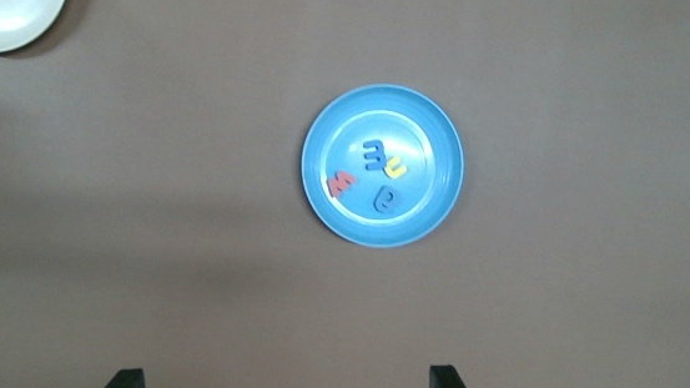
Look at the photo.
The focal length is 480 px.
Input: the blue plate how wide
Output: about 0.196 metres
